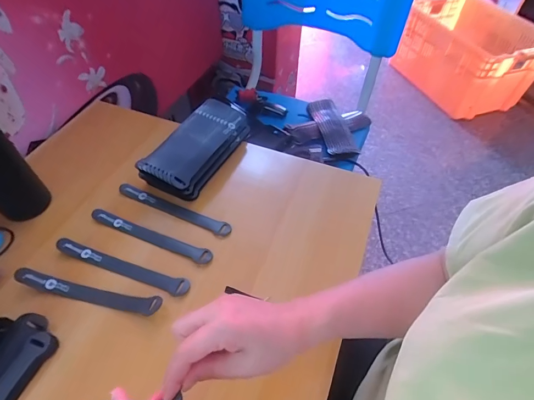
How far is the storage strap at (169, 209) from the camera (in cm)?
51.1
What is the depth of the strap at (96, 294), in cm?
41.7
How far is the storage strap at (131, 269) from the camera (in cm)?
44.6
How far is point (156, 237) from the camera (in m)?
0.473
